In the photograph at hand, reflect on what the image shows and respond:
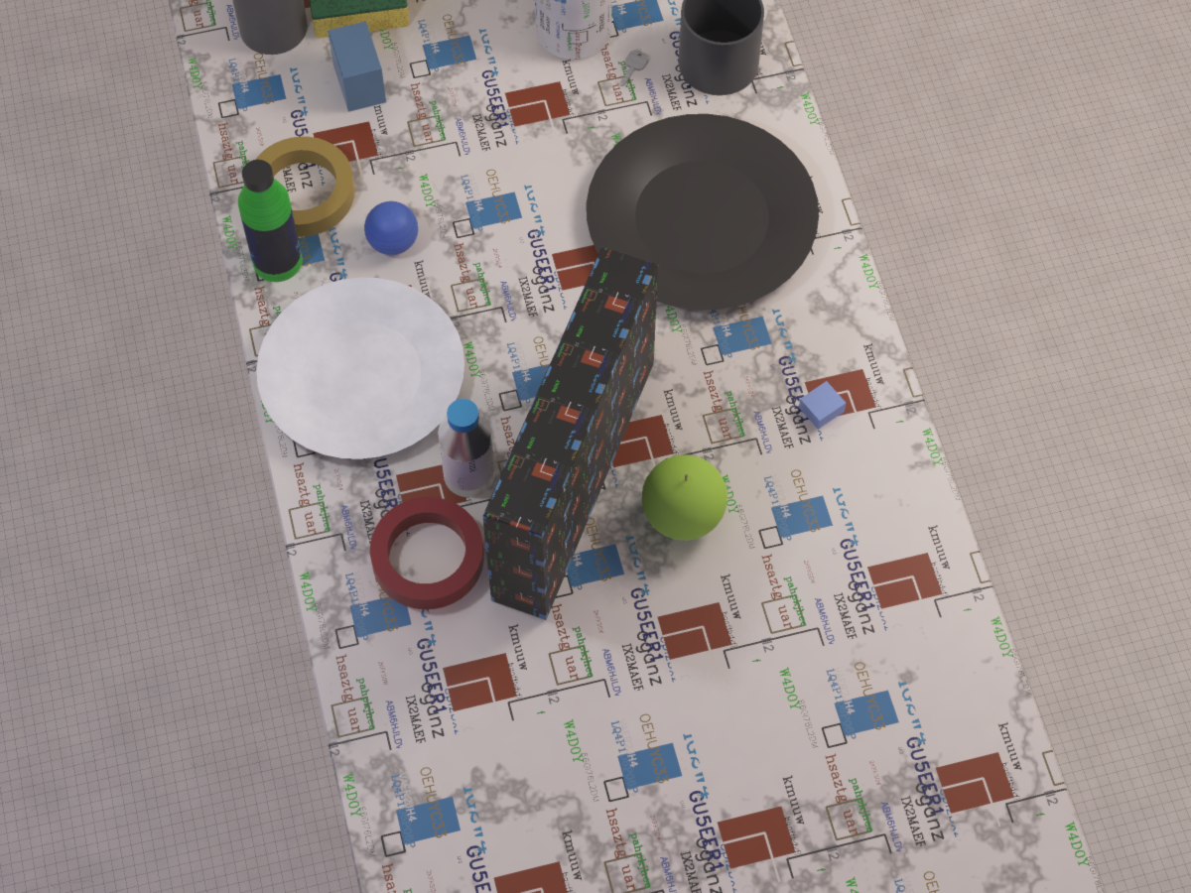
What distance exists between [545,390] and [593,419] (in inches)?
2.05

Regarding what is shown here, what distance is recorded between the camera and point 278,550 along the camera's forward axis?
2.99 metres

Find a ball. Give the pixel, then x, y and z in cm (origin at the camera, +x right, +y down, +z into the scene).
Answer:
[391,227], at (-20.9, -22.4, 236.9)

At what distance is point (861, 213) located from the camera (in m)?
3.22

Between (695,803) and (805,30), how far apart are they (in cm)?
155.6

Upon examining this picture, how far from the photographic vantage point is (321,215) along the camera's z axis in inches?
94.83

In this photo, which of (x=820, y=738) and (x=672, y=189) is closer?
(x=820, y=738)

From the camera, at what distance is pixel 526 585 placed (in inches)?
85.39

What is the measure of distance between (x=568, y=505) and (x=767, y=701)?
27.1 centimetres

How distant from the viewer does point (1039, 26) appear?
11.058 feet

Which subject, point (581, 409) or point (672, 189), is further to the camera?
point (672, 189)

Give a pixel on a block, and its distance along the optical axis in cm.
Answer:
(822,405), 231.3 cm

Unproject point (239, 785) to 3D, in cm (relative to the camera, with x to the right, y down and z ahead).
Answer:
(-43.8, 41.7, 284.2)

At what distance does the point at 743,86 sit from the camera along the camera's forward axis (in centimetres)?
250.8

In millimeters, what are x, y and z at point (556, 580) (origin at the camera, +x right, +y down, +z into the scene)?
(-37, 128, 2208)

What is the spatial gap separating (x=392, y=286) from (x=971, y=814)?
2.586 feet

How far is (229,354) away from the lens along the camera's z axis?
3119 mm

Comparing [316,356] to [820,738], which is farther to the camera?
[316,356]

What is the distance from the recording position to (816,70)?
3.33 metres
